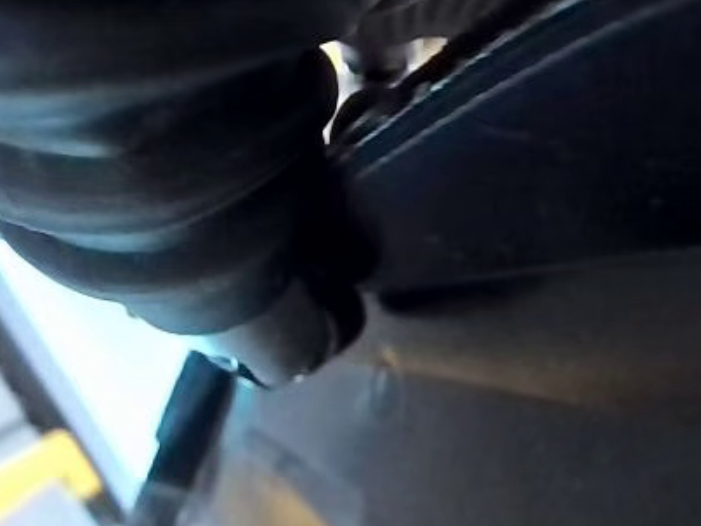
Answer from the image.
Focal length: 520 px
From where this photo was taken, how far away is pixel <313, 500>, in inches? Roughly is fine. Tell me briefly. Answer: The distance from the camera to pixel <313, 500> is 5 inches.
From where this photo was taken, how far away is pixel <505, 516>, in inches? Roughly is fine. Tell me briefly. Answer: The distance from the camera to pixel <505, 516> is 3 inches.
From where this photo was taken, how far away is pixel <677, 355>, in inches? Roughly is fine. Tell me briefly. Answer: The distance from the camera to pixel <677, 355> is 2 inches.
